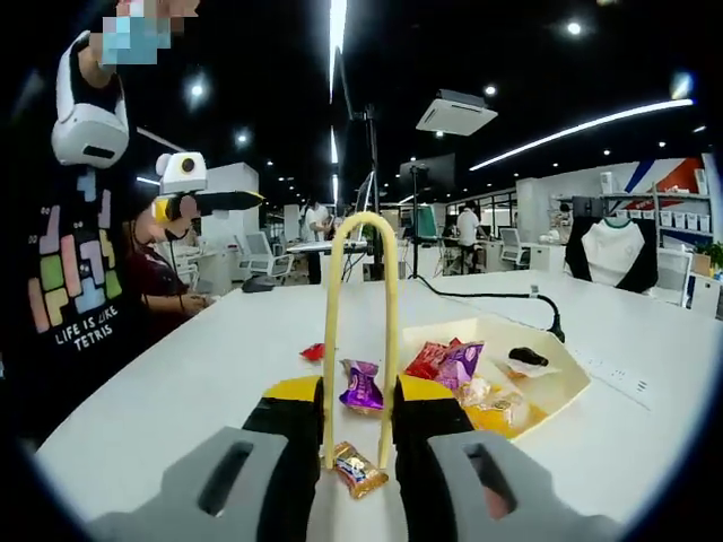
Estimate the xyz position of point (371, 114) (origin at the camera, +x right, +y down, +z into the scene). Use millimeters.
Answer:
(50, -655, 849)

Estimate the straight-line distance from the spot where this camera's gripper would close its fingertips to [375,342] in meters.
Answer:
0.195

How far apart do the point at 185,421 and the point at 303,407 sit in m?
0.165

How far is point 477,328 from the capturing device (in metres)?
0.278

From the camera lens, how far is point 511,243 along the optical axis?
308.4 centimetres

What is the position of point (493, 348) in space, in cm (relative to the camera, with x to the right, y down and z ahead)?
(16.2, 9.5, 24.3)

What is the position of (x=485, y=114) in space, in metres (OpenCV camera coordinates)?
(1.596, -1.967, 2.219)

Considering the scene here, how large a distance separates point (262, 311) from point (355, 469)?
1.361ft

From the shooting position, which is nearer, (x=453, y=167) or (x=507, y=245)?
(x=453, y=167)

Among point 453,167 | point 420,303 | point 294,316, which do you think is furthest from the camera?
point 453,167

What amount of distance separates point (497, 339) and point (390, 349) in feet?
0.762

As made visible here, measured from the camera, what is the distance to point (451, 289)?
0.598 m

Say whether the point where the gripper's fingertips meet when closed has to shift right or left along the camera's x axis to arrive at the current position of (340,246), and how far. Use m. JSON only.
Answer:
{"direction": "left", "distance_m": 0.018}

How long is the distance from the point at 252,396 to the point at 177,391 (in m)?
0.090

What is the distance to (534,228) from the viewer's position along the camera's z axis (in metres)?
4.489

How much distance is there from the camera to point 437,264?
79.68 inches

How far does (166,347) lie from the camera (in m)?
0.259

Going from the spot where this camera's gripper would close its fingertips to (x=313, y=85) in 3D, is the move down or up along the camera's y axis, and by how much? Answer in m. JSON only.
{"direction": "up", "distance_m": 2.301}

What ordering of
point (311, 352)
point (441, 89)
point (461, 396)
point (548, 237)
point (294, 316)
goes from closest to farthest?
point (461, 396)
point (311, 352)
point (294, 316)
point (441, 89)
point (548, 237)

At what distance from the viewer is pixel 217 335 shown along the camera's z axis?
0.326 metres

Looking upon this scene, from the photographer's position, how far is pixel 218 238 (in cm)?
403.6

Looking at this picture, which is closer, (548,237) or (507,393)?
(507,393)

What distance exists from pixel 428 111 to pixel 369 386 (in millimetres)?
3232

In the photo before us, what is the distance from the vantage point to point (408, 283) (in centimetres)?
68.7

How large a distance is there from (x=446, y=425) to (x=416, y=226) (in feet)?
6.190

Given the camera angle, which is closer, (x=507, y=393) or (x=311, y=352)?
(x=507, y=393)

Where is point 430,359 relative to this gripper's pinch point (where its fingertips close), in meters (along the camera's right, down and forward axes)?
(0.063, 0.038, 0.097)
